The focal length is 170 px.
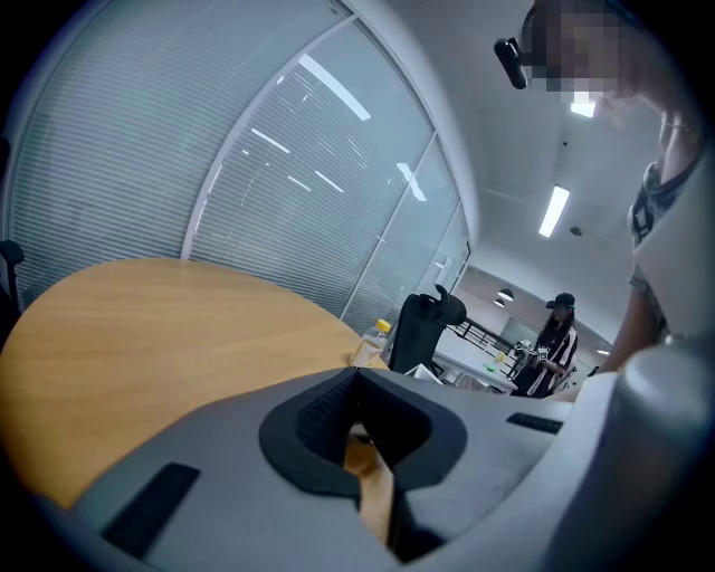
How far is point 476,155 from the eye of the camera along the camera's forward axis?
1693 mm

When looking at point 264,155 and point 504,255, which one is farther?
point 504,255

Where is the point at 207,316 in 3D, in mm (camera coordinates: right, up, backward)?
(-388, -77, -354)

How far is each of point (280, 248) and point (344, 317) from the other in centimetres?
79.0

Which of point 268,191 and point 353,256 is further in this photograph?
point 353,256

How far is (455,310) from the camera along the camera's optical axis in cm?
74.6

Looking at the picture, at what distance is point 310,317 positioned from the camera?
2.159 ft

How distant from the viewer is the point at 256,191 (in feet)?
2.091

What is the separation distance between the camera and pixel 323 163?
759 mm

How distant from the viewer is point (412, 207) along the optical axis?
1.345 m

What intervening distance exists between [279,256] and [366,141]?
0.857 metres

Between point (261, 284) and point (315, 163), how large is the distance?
2.157ft

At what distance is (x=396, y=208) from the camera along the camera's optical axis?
1.229 meters

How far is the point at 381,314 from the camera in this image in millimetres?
1769

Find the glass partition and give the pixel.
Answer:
(279,144)

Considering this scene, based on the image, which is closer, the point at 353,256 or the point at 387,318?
the point at 353,256

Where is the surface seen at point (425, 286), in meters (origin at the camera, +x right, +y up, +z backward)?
(0.946, 0.007, -2.232)

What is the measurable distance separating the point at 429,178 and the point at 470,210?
1430 mm
